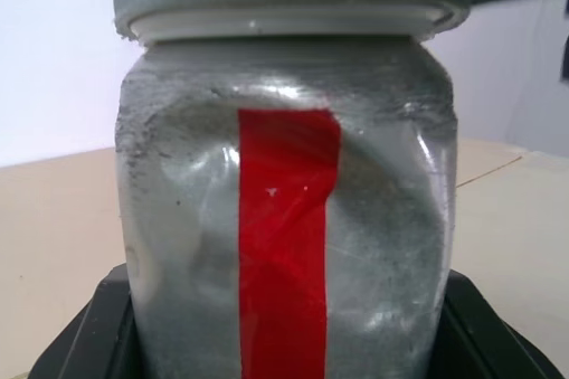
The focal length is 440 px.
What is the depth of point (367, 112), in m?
0.056
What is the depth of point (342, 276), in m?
0.059
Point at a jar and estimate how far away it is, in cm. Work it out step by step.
Pixel: (285, 276)
Opposite edges: (125, 238), (450, 241)
Span in pixels = √((450 − 125)² + (241 − 238)²) = 325 px
Physical span ≈ 4.6 cm
Depth = focal length × physical span / span in pixels = 440 × 4.6 / 325 = 6.2 cm
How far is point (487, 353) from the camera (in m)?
0.061
